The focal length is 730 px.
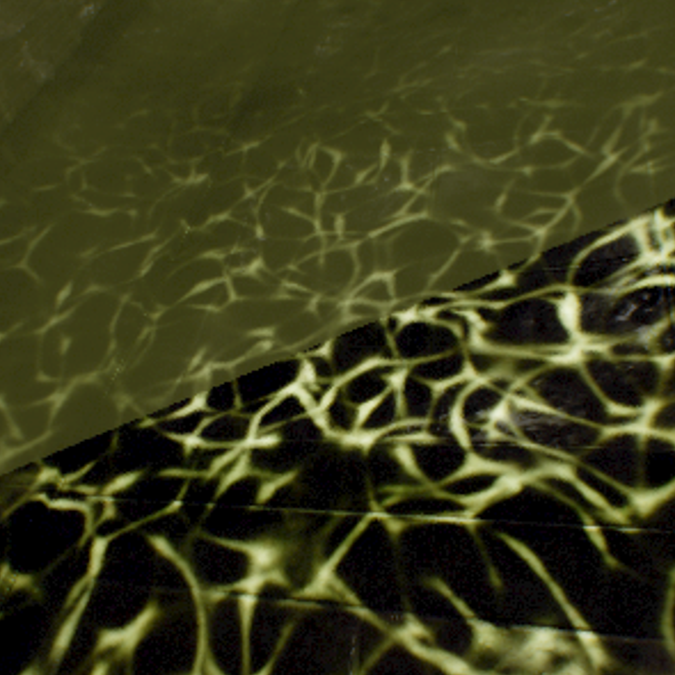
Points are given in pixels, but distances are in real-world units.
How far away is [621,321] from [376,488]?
2267 millimetres

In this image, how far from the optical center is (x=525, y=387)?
5.39 meters

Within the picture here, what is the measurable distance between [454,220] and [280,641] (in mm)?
4185

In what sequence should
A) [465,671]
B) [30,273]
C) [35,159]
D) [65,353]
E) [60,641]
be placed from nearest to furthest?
[465,671] < [60,641] < [65,353] < [30,273] < [35,159]

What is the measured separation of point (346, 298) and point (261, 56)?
5.15 m

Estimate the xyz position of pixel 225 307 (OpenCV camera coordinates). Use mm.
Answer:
(-1060, -270, 6727)

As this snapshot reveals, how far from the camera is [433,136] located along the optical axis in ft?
25.7

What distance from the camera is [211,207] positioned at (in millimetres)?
7852

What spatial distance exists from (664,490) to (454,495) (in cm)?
120

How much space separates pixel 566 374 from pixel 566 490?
1116 millimetres

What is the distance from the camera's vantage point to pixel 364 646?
4228 millimetres

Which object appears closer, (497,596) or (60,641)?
(497,596)

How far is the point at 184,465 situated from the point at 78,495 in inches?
33.5

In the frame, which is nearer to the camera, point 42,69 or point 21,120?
point 21,120

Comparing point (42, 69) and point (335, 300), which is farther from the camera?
point (42, 69)

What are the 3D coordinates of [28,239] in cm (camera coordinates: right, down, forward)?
(-325, -103, 744)

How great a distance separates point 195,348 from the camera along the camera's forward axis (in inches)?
251

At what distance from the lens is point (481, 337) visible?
5858 millimetres

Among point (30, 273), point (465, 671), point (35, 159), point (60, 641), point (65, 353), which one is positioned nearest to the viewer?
point (465, 671)

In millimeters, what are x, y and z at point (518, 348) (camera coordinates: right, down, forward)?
(1345, 94, 5693)

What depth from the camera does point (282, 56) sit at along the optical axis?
1022 cm

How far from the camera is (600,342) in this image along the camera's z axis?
18.1 feet

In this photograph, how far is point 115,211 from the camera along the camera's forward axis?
7.85 m
